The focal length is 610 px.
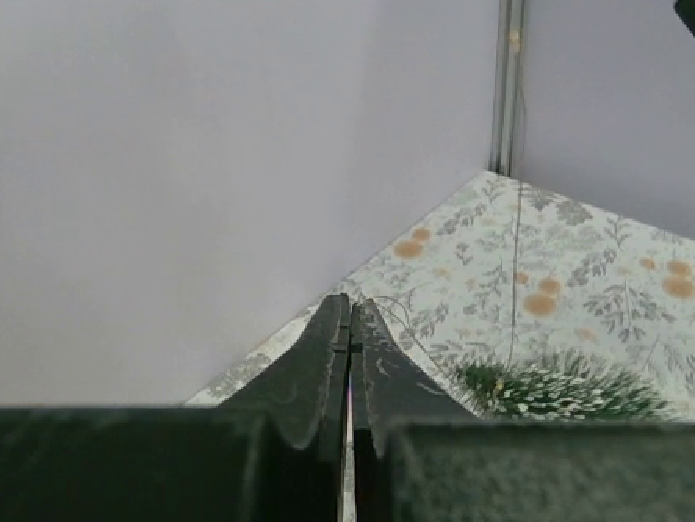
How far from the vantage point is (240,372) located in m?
0.724

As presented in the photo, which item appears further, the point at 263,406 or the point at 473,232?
the point at 473,232

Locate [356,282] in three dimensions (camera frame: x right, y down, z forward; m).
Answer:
(0.012, 0.029, 0.833)

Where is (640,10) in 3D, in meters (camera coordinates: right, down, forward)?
(0.381, -0.325, 0.766)

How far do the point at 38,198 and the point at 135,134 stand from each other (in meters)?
0.094

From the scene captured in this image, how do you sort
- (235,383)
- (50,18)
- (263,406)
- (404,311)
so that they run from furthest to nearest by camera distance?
1. (404,311)
2. (235,383)
3. (50,18)
4. (263,406)

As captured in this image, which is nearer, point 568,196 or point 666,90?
point 666,90

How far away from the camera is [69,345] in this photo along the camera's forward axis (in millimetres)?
551

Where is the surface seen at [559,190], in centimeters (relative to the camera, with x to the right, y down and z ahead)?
(34.8, -11.6, 99.0)

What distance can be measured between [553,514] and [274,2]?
0.602 m

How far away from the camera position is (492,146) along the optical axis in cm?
101.4

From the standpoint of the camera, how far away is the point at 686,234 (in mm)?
877

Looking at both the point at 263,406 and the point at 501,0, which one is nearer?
the point at 263,406

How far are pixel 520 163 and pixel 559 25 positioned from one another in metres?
0.242

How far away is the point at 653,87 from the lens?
807mm

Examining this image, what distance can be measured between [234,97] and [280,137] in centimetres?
8.0

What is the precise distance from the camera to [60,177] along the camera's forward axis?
482 mm

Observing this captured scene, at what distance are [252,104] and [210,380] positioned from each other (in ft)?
1.048

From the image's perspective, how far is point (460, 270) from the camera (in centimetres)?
83.5

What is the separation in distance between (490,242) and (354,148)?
0.263 m

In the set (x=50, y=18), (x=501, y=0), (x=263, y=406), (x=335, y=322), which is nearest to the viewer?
(x=263, y=406)

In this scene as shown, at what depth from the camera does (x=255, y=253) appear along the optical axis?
68.8 cm

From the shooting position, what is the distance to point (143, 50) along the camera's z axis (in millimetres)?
491
